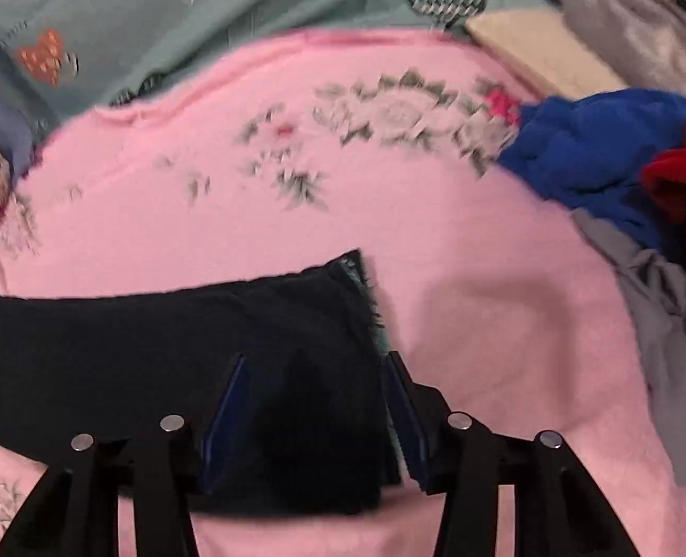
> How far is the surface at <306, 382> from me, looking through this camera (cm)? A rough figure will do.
16 centimetres
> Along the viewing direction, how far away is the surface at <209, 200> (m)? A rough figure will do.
0.27 metres
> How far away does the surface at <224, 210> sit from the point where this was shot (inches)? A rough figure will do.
10 inches
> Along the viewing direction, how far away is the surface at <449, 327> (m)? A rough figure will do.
0.17 metres
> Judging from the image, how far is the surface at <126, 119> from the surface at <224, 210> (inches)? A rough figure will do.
13 inches
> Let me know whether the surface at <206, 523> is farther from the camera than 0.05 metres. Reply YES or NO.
YES
